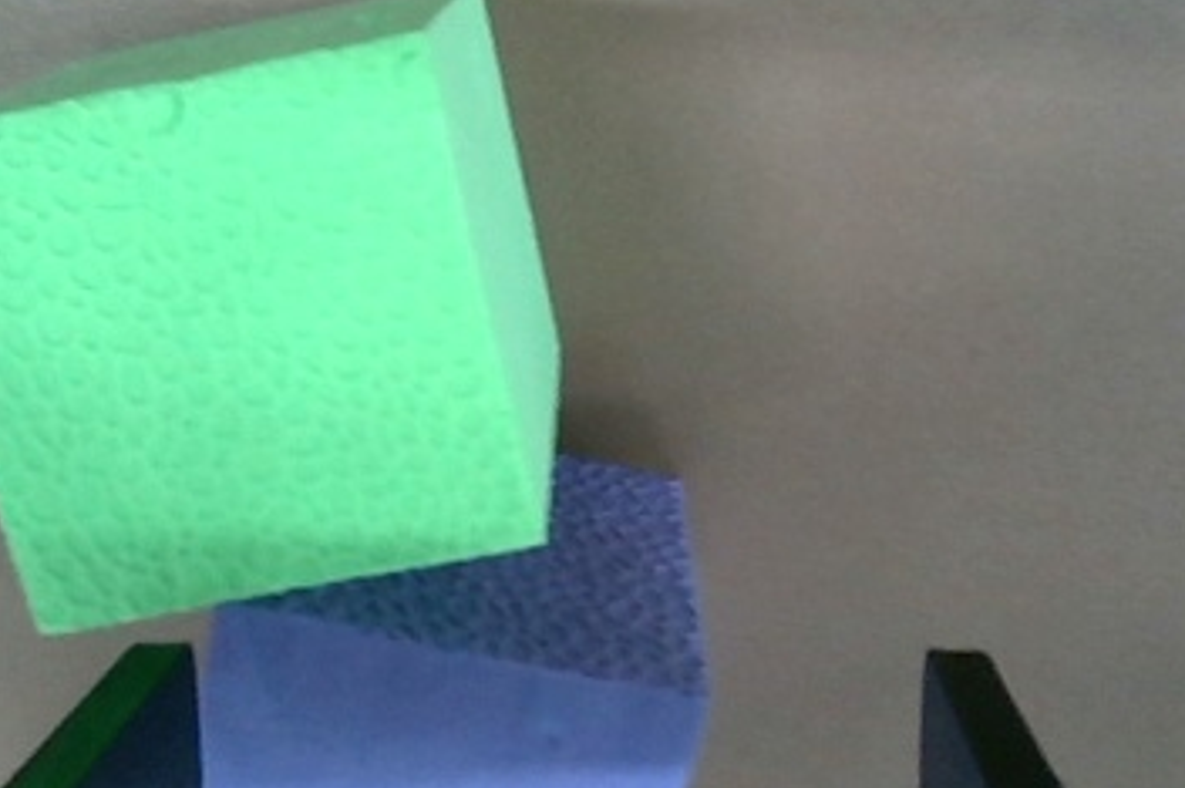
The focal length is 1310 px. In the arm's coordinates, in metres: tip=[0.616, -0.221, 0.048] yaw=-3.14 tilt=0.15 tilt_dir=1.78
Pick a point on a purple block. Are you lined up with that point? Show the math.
Purple block: pixel (446, 752)
Spot straight below the gripper: (558, 730)
Offset right in the picture ≈ -0.013 m
Offset up in the picture ≈ 0.001 m
Picture right, in the arm's axes = (cos(yaw), sin(yaw)) = (cos(-3.14), sin(-3.14)) = (-1.000, -0.002)
Picture up, in the arm's axes = (-sin(yaw), cos(yaw)) = (0.002, -1.000)
Move = offset right · picture right + offset up · picture up = -0.013 · (-1.000, -0.002) + 0.001 · (0.002, -1.000) = (0.013, -0.001) m
Target = tip + move = (0.616, -0.221) + (0.013, -0.001) = (0.629, -0.222) m
Length of the move = √(0.013² + (-0.001)²) = 0.013 m
Lined up (within 0.02 m)? 0.013 < 0.02, so yes
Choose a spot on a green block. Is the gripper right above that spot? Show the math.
Green block: pixel (230, 281)
Spot straight below the gripper: (558, 730)
Offset right in the picture ≈ -0.032 m
Offset up in the picture ≈ 0.062 m
Picture right, in the arm's axes = (cos(yaw), sin(yaw)) = (cos(-3.14), sin(-3.14)) = (-1.000, -0.002)
Picture up, in the arm's axes = (-sin(yaw), cos(yaw)) = (0.002, -1.000)
Move = offset right · picture right + offset up · picture up = -0.032 · (-1.000, -0.002) + 0.062 · (0.002, -1.000) = (0.032, -0.062) m
Target = tip + move = (0.616, -0.221) + (0.032, -0.062) = (0.648, -0.283) m
Length of the move = √(0.032² + (-0.062)²) = 0.070 m
Lined up (within 0.02 m)? 0.070 ≥ 0.02, so no
